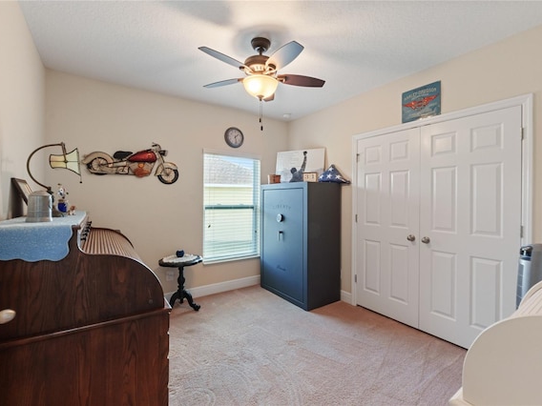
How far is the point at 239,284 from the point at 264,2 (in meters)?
3.29

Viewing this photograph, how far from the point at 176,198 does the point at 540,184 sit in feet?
11.5

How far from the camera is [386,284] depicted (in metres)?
2.87

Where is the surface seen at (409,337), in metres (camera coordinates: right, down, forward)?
(1.31, 1.28, 2.45)

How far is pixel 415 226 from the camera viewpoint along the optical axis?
8.56 ft

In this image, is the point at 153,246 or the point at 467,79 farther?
the point at 153,246

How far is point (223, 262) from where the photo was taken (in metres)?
3.73

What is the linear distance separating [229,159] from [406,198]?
7.69 ft

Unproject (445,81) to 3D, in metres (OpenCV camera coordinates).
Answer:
(1.60, -1.12, 2.37)

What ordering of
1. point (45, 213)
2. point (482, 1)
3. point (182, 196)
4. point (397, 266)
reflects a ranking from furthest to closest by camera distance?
point (182, 196) → point (397, 266) → point (482, 1) → point (45, 213)

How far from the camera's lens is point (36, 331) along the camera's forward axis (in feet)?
3.85

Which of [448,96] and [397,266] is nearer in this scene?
[448,96]

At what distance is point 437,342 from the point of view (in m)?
2.36

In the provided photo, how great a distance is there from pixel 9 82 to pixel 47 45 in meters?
0.96

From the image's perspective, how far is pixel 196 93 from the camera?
3246 mm

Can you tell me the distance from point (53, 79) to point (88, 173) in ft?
3.11

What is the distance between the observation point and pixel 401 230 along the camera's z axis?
274 centimetres

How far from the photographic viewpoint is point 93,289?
125cm

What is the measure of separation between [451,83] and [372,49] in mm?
822

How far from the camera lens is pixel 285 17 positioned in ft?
6.01

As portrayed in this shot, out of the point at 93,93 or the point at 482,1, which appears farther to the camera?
the point at 93,93

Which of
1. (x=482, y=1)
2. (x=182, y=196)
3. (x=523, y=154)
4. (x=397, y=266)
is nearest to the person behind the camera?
(x=482, y=1)

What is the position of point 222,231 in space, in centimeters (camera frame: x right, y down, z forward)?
(-67, 40, 378)
